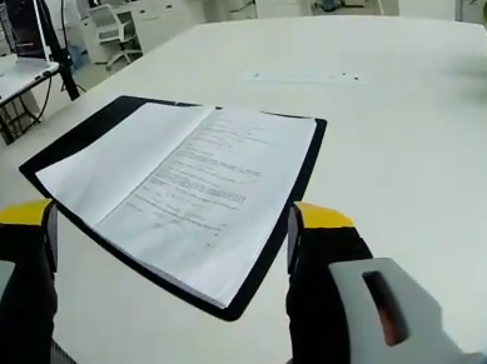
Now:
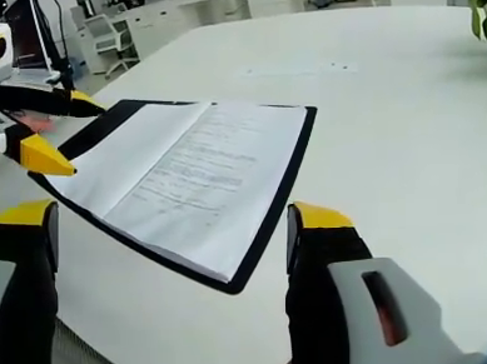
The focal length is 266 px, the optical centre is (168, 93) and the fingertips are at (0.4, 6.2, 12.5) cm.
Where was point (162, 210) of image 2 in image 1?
[158, 224]
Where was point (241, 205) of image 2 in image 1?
[244, 225]
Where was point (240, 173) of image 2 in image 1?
[244, 188]
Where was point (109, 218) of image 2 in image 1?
[101, 228]
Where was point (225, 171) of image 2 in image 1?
[228, 186]
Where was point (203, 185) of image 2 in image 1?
[203, 199]
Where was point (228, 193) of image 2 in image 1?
[230, 210]
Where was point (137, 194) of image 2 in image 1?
[131, 204]
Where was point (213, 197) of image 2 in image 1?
[213, 213]
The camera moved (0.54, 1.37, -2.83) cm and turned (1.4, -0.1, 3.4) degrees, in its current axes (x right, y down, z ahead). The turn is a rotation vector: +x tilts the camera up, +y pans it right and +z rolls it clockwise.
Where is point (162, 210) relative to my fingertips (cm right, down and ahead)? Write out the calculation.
Match in image 1: (158, 224)
Lens distortion: too large to triangulate
Estimated depth ≈ 29.9 cm
Right of the camera ≈ -0.7 cm
Down from the camera ≈ 14.2 cm
Offset = (right, down, depth) - fingertips = (-0.7, 14.2, 29.9) - (0.4, 6.2, 12.5) = (-1.1, 8.0, 17.4) cm
Between the fingers? no
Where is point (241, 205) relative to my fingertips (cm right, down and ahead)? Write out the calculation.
Match in image 1: (244, 225)
Lens distortion: too large to triangulate
Estimated depth ≈ 26.6 cm
Right of the camera ≈ 8.1 cm
Down from the camera ≈ 12.4 cm
Offset = (right, down, depth) - fingertips = (8.1, 12.4, 26.6) - (0.4, 6.2, 12.5) = (7.7, 6.2, 14.1) cm
Between the fingers? no
